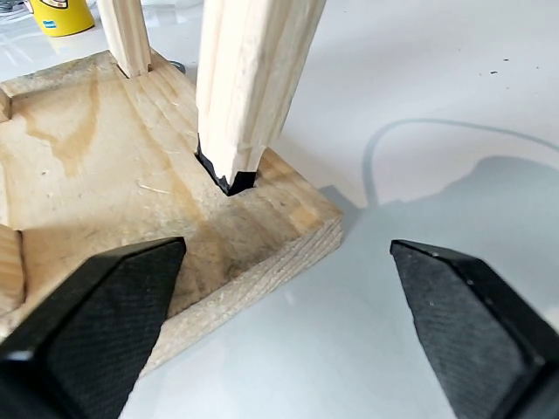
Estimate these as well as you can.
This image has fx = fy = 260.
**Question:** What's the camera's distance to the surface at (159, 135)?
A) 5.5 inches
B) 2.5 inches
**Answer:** A

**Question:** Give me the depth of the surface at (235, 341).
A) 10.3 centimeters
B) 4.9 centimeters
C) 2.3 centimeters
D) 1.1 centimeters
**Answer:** A

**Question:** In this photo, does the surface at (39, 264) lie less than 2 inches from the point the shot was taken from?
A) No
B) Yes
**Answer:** A

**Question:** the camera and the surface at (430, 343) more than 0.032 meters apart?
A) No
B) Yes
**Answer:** B

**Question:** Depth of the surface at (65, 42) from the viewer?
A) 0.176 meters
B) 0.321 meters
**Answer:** B

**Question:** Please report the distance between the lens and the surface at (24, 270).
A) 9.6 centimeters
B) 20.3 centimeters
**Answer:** A

